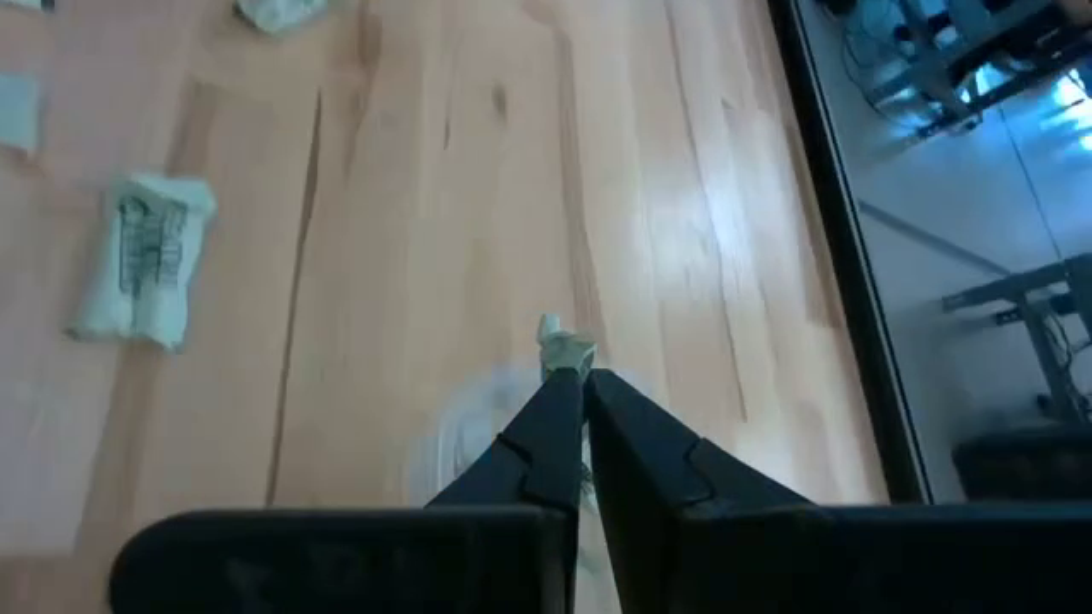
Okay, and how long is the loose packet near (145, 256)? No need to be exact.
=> 5 cm
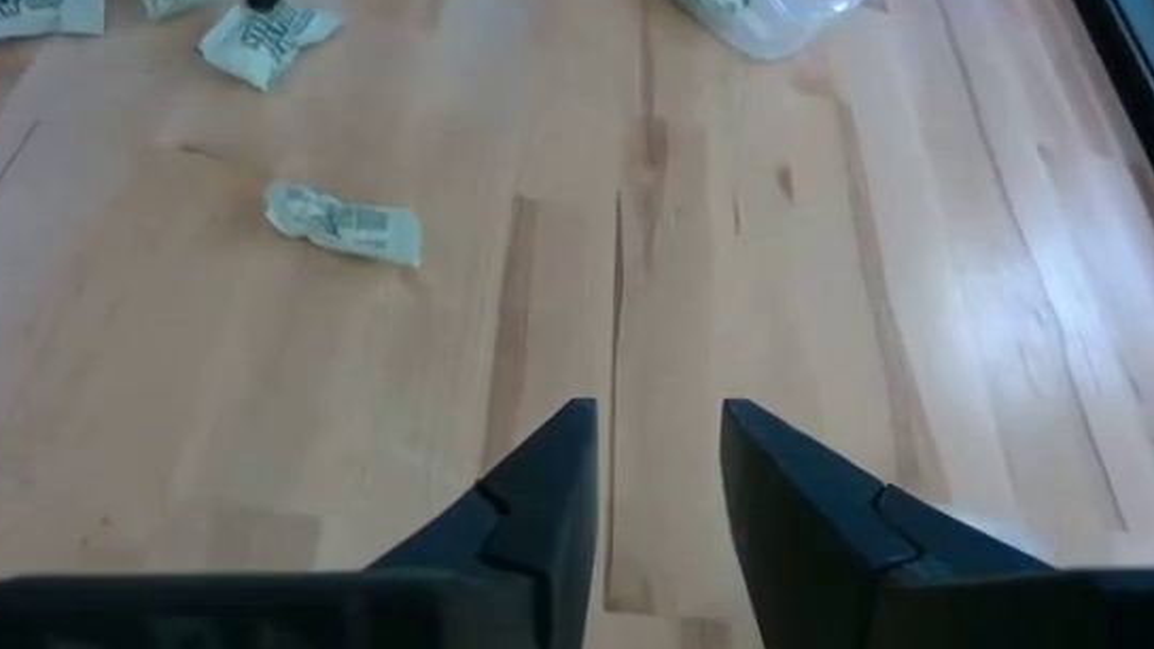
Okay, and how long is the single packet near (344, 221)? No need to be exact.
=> 5 cm
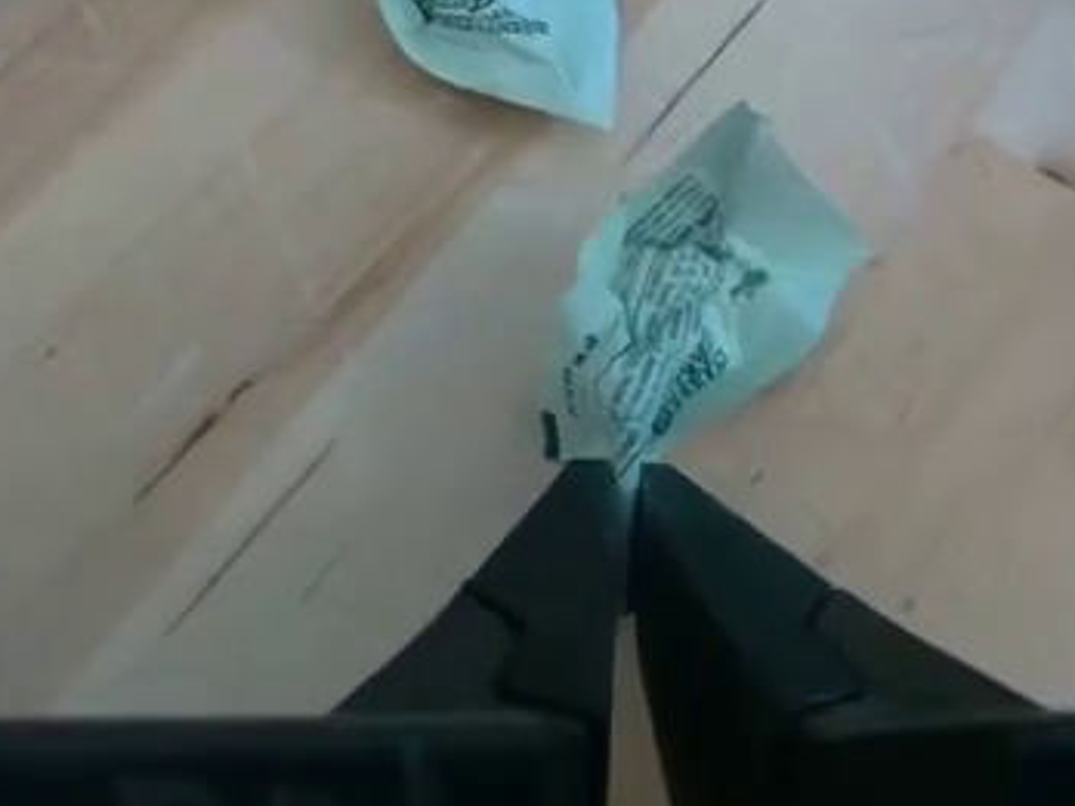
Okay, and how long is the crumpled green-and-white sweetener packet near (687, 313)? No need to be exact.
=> 4 cm
